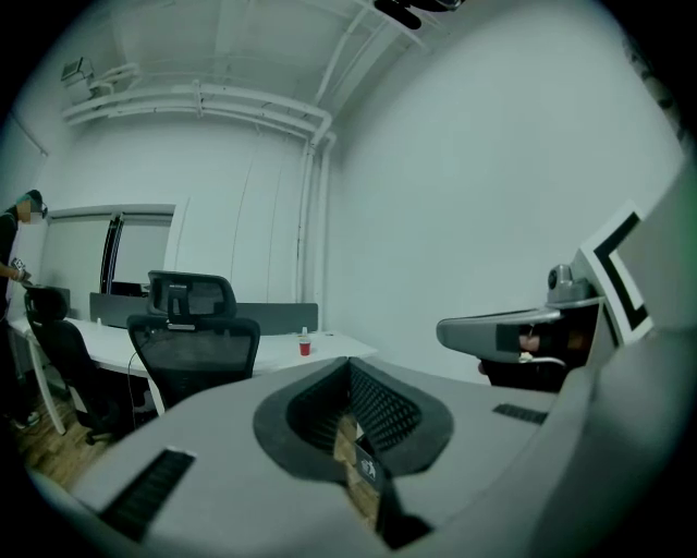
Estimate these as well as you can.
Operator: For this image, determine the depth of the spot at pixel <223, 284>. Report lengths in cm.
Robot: 49.7 cm, roughly.
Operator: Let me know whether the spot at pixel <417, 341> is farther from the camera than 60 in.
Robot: No.
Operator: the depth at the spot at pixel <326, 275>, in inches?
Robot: Its depth is about 63.1 in.
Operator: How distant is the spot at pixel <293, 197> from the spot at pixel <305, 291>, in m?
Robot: Roughly 0.931 m.
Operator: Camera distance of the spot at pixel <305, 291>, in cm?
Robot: I'd estimate 148.4 cm.
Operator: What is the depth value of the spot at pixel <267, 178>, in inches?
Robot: I'd say 53.8 in.
